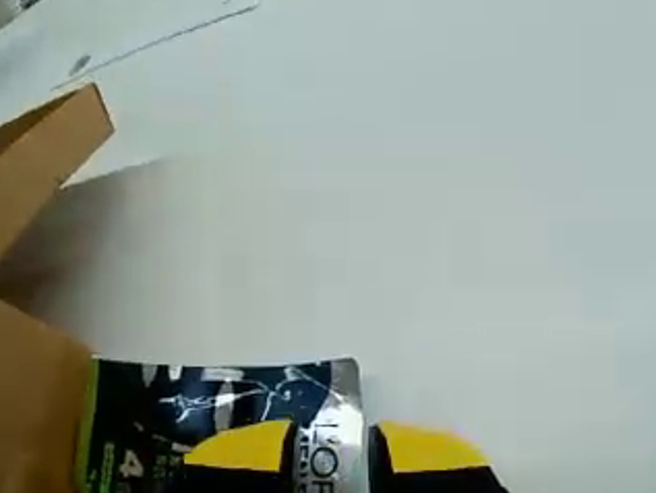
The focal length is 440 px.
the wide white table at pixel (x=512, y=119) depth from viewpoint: 227 millimeters
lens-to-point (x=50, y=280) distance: 264 millimeters
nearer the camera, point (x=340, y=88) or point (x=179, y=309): point (x=179, y=309)
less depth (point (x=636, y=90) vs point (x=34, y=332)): point (x=34, y=332)
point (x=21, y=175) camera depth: 176 millimeters
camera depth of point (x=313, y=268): 214 millimeters
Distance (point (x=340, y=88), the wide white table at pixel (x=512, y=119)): 113 millimeters
